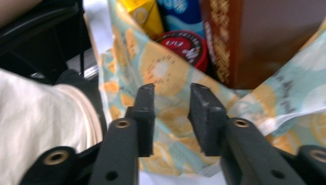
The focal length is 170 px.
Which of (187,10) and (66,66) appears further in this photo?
(66,66)

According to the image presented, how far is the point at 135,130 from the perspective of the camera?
0.068 m

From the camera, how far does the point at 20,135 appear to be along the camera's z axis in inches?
7.04

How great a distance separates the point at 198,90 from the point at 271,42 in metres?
0.053

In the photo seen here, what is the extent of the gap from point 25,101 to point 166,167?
19.4cm

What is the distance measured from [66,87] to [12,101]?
113 millimetres

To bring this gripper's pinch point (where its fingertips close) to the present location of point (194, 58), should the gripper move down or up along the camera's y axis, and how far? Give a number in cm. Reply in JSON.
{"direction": "up", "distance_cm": 3.5}

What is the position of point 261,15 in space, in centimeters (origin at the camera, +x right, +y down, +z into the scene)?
(4.9, -3.8, 8.2)

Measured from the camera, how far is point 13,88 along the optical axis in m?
0.212

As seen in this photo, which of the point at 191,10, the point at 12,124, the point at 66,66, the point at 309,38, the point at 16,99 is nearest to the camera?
the point at 309,38

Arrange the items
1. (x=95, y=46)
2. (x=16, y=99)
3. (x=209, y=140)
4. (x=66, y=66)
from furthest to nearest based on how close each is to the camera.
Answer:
(x=66, y=66), (x=95, y=46), (x=16, y=99), (x=209, y=140)

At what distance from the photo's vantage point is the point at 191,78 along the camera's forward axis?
0.108 m

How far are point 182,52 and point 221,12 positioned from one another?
59 mm

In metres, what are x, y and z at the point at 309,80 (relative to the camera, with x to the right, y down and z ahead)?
(0.092, -0.007, 0.103)

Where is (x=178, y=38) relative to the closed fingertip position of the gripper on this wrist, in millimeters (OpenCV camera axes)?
(6, -58, 48)

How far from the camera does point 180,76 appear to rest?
112mm

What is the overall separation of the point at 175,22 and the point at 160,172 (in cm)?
14.8

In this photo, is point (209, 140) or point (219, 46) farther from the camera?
point (219, 46)

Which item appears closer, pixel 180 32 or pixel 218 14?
pixel 218 14

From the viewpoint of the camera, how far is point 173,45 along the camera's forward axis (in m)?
0.156

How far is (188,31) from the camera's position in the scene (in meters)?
0.164

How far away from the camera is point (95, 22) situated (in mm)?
404

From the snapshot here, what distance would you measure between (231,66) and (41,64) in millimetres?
481

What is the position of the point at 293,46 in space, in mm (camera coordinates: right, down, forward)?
(84, -29, 106)

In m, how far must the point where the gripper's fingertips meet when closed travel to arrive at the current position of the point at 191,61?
0.047

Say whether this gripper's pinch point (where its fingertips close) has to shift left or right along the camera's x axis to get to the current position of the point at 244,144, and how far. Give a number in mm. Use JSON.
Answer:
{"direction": "right", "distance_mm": 21}

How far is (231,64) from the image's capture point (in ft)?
0.364
